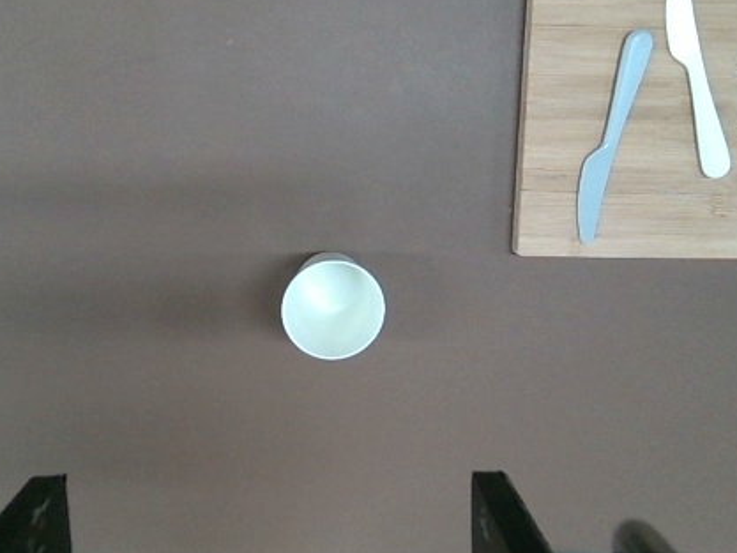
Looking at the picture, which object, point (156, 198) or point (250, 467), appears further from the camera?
point (250, 467)

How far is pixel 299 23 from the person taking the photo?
53.8cm

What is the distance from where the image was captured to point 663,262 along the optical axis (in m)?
0.610

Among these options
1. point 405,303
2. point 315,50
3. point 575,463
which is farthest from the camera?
point 575,463

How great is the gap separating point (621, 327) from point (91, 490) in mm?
497

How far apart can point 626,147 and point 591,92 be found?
0.178 ft

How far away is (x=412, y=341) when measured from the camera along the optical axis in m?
0.609

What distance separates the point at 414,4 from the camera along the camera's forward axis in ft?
1.780

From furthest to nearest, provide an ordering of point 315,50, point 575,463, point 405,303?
point 575,463, point 405,303, point 315,50

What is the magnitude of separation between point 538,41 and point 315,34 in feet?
0.585

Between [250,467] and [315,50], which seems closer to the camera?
[315,50]

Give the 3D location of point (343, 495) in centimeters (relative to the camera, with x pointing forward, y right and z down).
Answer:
(63.7, -2.4, 20.0)

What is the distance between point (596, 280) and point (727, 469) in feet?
0.733

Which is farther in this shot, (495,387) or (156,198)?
(495,387)

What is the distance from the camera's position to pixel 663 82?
1.839 feet

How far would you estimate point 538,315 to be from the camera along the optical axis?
612mm

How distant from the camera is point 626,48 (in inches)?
21.69

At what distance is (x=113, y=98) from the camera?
1.765 ft

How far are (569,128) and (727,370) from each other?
267 millimetres

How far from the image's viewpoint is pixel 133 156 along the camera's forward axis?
1.806 feet

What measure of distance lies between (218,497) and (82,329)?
0.197m

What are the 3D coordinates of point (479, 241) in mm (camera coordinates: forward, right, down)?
(593, 94, -31)

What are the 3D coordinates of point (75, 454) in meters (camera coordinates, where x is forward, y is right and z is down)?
(0.606, -0.265, 0.161)
